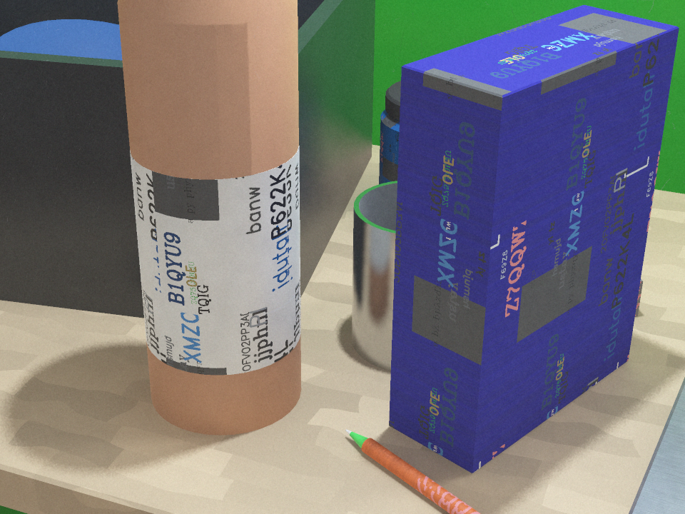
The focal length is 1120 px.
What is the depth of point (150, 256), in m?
0.588
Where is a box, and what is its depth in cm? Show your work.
Pixel: (521, 223)
Edge pixels: (475, 470), (545, 18)
Size in pixels = √((545 - 475)² + (470 - 18)²) = 457 px
True size ≈ 24.3 cm
Depth = focal length · true size / size in pixels = 1120 · 24.3 / 457 = 59.6 cm
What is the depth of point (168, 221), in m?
0.567
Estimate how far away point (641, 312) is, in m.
0.746
